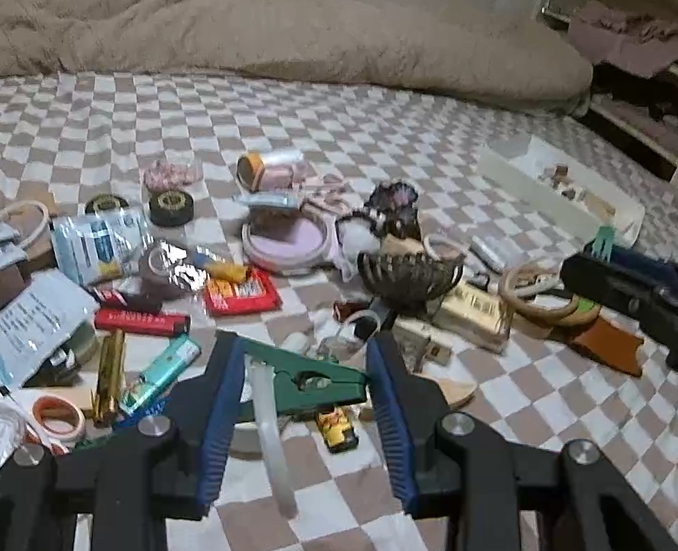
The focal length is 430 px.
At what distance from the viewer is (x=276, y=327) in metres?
0.35

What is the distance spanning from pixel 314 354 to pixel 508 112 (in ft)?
3.50

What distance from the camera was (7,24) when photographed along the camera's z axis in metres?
0.53

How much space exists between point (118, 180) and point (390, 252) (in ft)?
1.06

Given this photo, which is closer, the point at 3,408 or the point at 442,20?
the point at 3,408

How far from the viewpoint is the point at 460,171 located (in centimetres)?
70.4

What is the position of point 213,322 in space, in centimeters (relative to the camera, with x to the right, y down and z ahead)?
(-10.2, 3.9, 33.9)

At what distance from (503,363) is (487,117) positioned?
2.722 ft

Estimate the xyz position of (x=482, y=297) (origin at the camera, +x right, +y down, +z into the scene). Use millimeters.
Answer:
(141, 24, 405)

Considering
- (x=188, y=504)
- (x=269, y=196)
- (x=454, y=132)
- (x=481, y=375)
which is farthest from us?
(x=454, y=132)

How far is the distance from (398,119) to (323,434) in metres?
0.71

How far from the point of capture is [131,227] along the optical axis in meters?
0.36

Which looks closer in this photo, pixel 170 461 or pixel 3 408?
pixel 170 461

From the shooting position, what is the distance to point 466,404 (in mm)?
332

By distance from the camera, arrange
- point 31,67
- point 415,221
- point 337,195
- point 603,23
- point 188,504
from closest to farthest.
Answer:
1. point 188,504
2. point 415,221
3. point 337,195
4. point 31,67
5. point 603,23

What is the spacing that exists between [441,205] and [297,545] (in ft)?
1.60

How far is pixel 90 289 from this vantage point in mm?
312

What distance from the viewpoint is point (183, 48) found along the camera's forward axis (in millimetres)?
744

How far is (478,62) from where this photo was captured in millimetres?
994

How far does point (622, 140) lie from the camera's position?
3.895 ft

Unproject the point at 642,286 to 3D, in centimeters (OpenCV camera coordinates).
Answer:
(12.8, 0.8, 14.7)

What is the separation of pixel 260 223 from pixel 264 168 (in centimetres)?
8.1

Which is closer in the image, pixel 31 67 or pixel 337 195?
pixel 337 195
